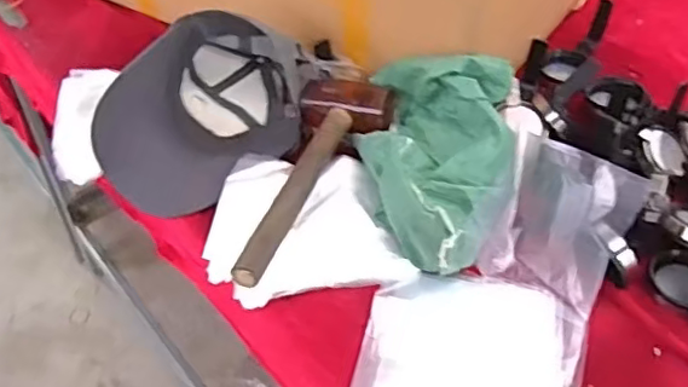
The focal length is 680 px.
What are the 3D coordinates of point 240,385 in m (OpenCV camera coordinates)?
(-0.210, 0.387, 1.354)

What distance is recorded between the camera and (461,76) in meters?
0.69

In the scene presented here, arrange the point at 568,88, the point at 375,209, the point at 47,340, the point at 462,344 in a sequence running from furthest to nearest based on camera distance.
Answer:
the point at 47,340
the point at 568,88
the point at 375,209
the point at 462,344

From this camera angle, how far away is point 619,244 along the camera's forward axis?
2.032 feet

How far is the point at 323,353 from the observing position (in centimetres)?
60.8

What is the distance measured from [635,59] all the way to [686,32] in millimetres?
116

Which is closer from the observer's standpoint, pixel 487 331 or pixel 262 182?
pixel 487 331

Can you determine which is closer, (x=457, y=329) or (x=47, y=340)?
(x=457, y=329)

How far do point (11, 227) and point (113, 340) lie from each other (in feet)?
1.54

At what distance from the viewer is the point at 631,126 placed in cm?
73.2

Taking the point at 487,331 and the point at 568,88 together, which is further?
the point at 568,88

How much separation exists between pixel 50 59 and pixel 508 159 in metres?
0.68

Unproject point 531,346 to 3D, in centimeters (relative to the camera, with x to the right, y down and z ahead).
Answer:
(17.0, 13.9, 61.1)

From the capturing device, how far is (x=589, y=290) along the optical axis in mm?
629

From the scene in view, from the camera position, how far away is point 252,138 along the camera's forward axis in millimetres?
778

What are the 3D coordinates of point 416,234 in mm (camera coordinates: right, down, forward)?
(67, 38, 629)

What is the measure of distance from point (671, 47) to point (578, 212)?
16.69 inches

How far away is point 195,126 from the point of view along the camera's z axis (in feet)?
2.47

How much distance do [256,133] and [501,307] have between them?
1.102 feet

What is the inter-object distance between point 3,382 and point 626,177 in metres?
1.20

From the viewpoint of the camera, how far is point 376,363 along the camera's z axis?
1.940ft

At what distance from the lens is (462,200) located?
2.114 ft

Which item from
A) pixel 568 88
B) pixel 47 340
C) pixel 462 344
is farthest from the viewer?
pixel 47 340
